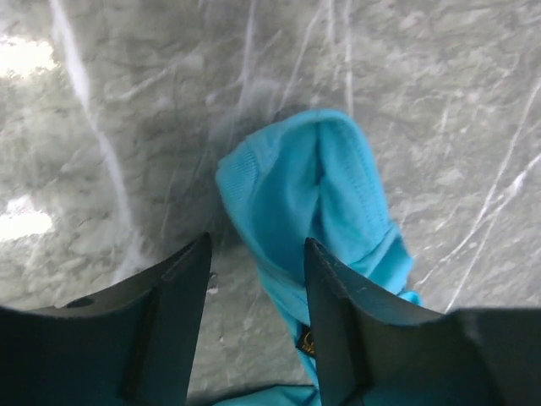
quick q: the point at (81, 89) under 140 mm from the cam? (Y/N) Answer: Y
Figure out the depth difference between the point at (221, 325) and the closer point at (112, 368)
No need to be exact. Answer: Approx. 115 mm
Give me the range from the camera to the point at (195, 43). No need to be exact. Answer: Approx. 119 mm
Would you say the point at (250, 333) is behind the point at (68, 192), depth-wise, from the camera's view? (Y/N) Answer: Y
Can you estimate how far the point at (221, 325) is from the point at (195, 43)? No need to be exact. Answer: Approx. 135 mm
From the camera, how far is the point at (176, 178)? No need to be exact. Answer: Approx. 136 mm
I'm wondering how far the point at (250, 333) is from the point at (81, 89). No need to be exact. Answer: Approx. 145 mm
